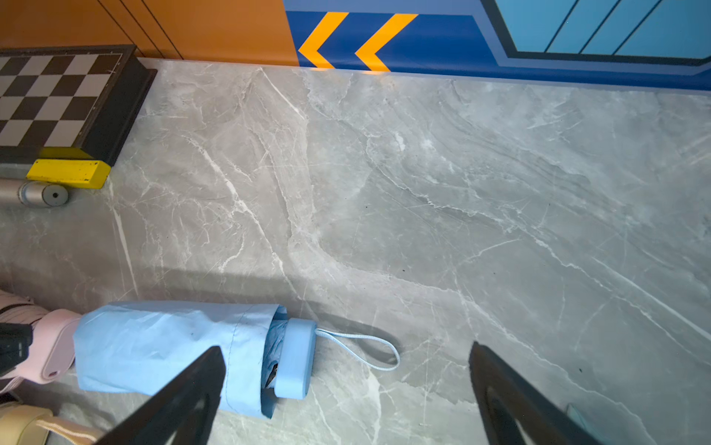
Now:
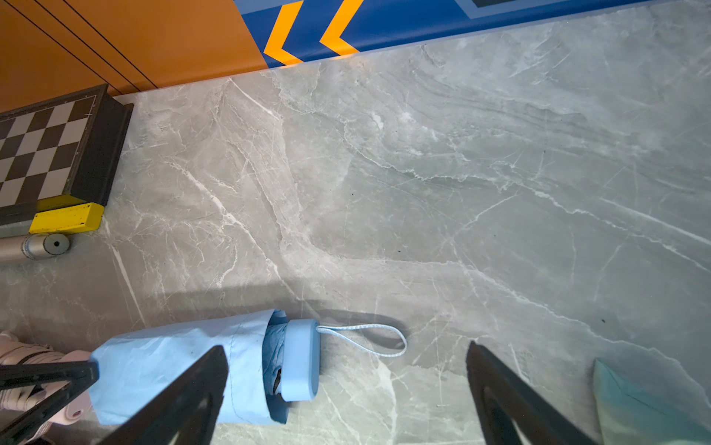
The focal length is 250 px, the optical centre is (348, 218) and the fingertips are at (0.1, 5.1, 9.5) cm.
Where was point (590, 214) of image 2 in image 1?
[582, 271]
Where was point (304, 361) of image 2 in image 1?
[301, 361]
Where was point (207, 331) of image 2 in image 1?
[210, 315]
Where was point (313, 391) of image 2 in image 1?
[305, 392]
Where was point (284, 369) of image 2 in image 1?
[280, 366]
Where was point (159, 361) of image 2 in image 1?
[155, 336]
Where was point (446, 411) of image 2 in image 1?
[427, 431]
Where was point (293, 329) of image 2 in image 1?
[293, 327]
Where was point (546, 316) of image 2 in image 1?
[531, 357]
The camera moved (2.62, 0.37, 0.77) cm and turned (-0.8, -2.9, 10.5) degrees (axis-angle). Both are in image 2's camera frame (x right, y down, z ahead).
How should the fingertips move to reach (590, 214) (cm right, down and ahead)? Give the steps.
Match in image 1: (582, 271)
Lens distortion: small
Corrected for the turn = (582, 271) rotated by (0.8, 2.9, -10.5) degrees = (612, 223)
Shift in x = 612 - 590 = 22 px
Pixels from centre = 612 - 348 = 264 px
Depth = (focal length * move right - pixels from centre * move ahead) / shift = (250 * 2.62 - 264 * 0.77) / 22 = (655 - 203.28) / 22 = 451.72 / 22 = 20.5 cm
Right of the camera: about 20.0 cm
Down from the camera: about -0.3 cm
From the fingertips = (right, down, depth) - fingertips = (20.0, -0.3, 20.5) - (0.1, 5.1, 9.5) = (19.9, -5.4, 11.0) cm
Is that point where the fingertips would close? no
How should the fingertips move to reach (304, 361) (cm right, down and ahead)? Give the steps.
Match in image 1: (301, 361)
Lens distortion: small
Corrected for the turn = (301, 361) rotated by (0.8, 2.9, -10.5) degrees = (340, 361)
Shift in x = 340 - 304 = 36 px
Pixels from centre = 340 - 348 = -8 px
Depth = (focal length * move right - pixels from centre * move ahead) / shift = (250 * 2.62 - (-8) * 0.77) / 36 = (655 - (-6.16)) / 36 = 661.16 / 36 = 18.4 cm
Right of the camera: about -3.3 cm
Down from the camera: about 9.8 cm
From the fingertips = (right, down, depth) - fingertips = (-3.3, 9.8, 18.4) - (0.1, 5.1, 9.5) = (-3.4, 4.7, 8.9) cm
Is that point where the fingertips would close? no
